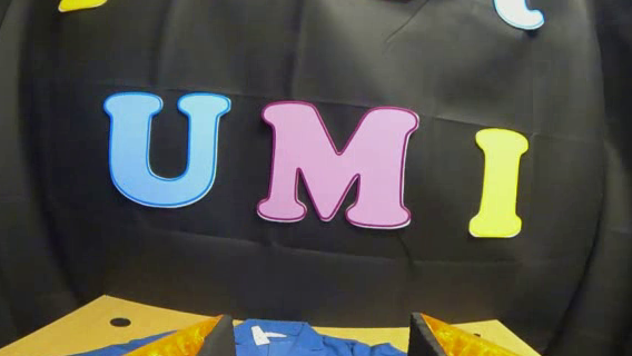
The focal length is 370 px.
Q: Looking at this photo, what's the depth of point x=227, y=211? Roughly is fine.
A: approx. 10 inches
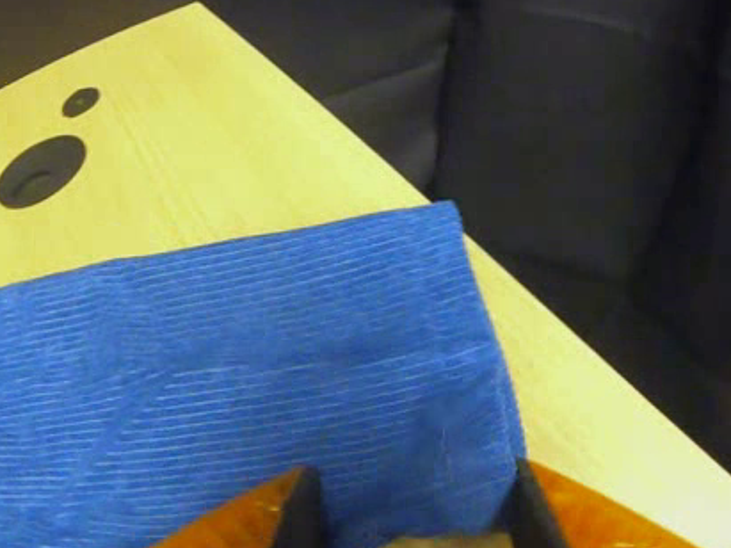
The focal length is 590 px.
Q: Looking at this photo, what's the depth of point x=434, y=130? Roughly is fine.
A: approx. 29 inches
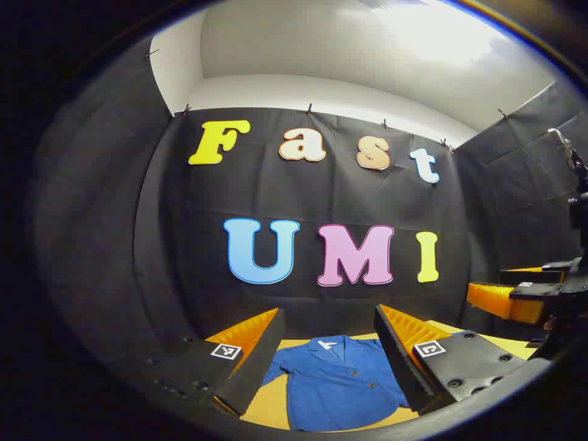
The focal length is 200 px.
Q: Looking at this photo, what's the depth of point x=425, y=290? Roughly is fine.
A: approx. 33 inches
